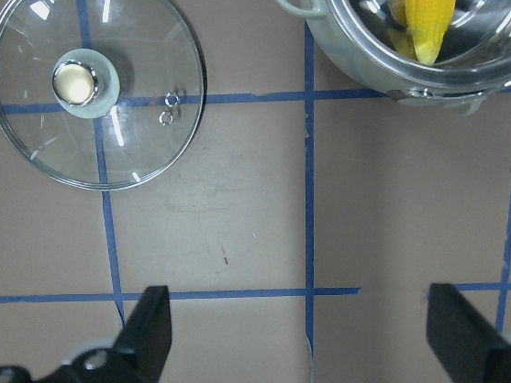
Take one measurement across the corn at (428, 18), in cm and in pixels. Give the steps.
True size ~ 3.7 cm
Edge pixels: (406, 18), (450, 18)
Size in the image = 450 - 406 = 44 px
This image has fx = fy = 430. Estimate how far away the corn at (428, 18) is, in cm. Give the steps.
Distance = focal length * true size / size in the image = 430 * 3.7 / 44 = 36.2 cm
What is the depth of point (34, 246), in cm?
51.5
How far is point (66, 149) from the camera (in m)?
0.487
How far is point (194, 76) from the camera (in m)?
0.467
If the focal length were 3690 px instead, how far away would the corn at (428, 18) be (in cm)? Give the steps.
Distance = focal length * true size / size in the image = 3690 * 3.7 / 44 = 310.3 cm
